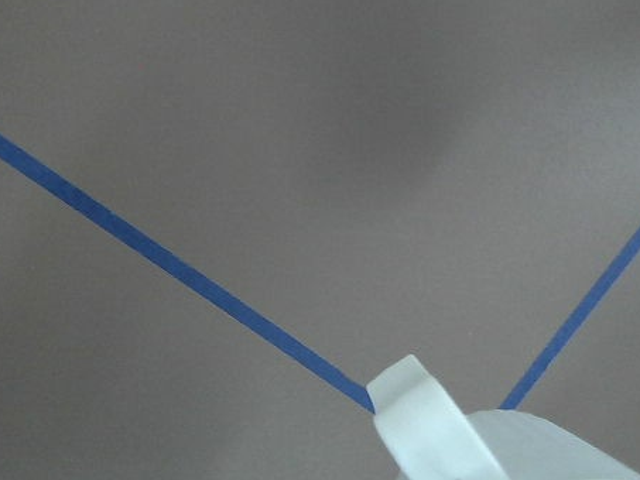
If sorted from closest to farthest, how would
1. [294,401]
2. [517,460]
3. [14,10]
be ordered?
[517,460]
[14,10]
[294,401]

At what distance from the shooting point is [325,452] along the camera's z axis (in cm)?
38.5

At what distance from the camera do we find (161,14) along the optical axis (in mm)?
339

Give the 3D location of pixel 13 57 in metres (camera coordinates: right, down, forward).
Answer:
(-0.148, -0.088, 0.334)

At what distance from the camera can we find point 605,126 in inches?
14.81

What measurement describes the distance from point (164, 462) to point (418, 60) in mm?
265

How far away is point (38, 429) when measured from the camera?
0.36 metres

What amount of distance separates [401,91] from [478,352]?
159mm

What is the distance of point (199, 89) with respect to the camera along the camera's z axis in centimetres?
34.7

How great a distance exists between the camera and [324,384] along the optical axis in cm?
37.8

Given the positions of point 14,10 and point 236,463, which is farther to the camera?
point 236,463

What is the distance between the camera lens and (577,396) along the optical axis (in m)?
0.40

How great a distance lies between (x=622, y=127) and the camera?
14.86 inches

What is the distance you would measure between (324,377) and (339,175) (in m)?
0.12

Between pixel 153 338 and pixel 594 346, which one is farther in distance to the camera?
pixel 594 346

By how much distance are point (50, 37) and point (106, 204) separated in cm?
8.4

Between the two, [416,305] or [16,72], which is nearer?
[16,72]

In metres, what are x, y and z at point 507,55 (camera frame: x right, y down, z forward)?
(0.104, -0.102, 0.363)

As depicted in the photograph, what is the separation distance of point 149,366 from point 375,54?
0.684ft

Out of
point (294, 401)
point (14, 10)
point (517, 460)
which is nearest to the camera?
point (517, 460)

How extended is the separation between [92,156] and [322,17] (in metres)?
0.14

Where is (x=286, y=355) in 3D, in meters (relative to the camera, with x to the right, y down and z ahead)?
(-0.019, 0.066, 0.373)

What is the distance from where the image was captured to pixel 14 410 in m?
0.36
